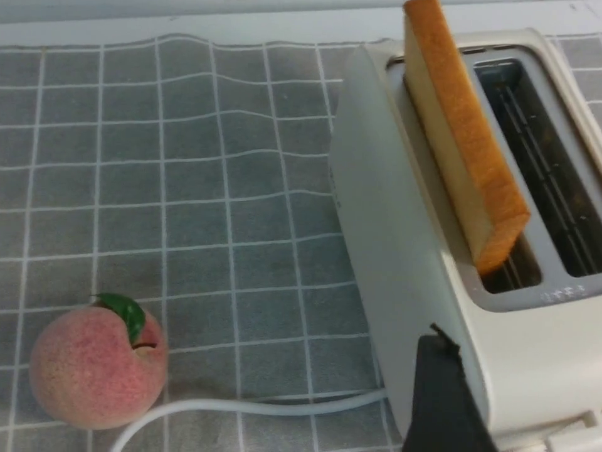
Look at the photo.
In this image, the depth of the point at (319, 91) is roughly 0.51 m.
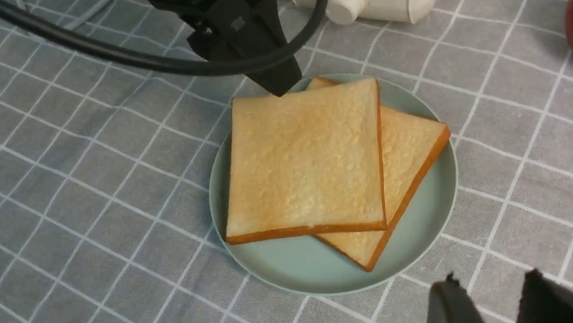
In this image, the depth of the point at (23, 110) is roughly 0.55 m.
